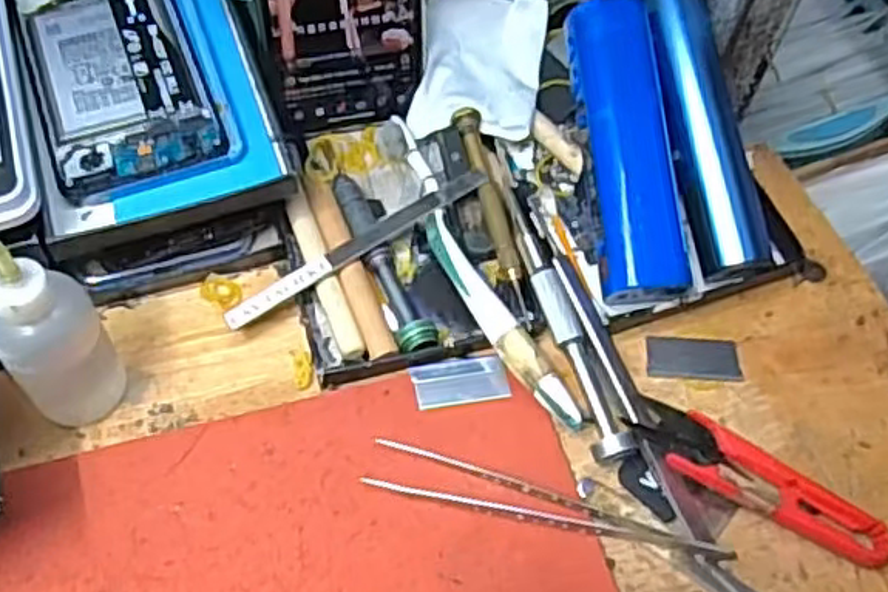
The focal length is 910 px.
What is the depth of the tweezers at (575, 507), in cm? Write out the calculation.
Edges: (363, 479), (733, 558)
Physical size parallel to the image plane ≈ 14.1 cm
Apparent size = √((733 - 363)² + (558 - 479)²) = 378 px
Distance = focal length · physical size / apparent size = 910 · 14.1 / 378 = 33.9 cm
